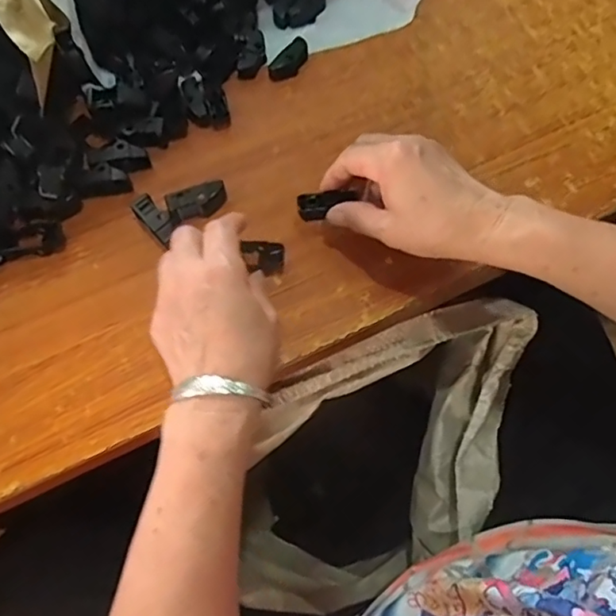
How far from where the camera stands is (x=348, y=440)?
82.7 cm

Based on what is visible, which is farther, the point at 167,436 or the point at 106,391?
the point at 106,391

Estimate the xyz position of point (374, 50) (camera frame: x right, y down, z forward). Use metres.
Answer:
(0.064, -0.247, 0.526)

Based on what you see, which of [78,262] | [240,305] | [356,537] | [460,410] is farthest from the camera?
[356,537]

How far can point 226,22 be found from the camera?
20.38 inches

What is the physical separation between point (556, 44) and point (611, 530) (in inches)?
17.28

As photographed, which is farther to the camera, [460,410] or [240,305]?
[460,410]

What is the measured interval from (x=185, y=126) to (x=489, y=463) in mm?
433

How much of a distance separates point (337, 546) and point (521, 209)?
0.60 m

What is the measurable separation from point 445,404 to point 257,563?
25.5cm

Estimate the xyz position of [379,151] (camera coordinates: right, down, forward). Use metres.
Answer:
(0.048, -0.107, 0.374)

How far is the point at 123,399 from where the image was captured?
409 millimetres

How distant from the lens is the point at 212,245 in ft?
1.19

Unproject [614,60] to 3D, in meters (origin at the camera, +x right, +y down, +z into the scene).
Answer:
(0.285, -0.229, 0.509)

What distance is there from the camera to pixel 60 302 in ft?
1.45

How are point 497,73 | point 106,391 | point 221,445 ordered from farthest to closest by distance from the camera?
point 497,73, point 106,391, point 221,445

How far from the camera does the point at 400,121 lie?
0.50 metres

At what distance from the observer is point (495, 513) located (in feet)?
1.70

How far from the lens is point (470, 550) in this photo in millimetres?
466

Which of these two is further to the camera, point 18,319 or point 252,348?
point 18,319

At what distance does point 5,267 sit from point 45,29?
19.2 cm

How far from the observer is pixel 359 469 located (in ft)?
2.69

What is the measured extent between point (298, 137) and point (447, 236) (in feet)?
0.65
